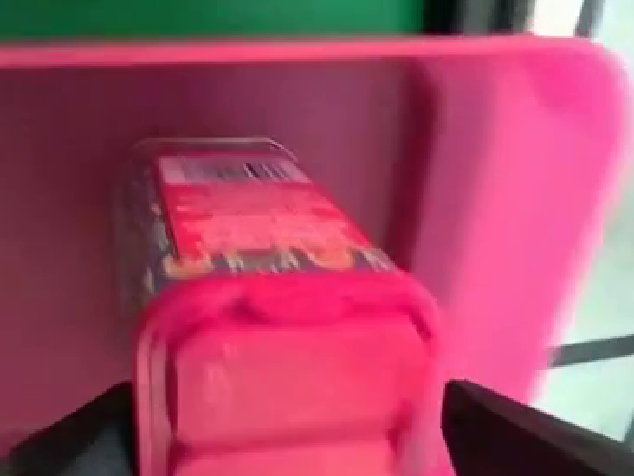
Getting the fingertips onto the magenta packet near (269,343) requires moving 0.008 metres to the left, 0.024 metres up and 0.024 metres back.
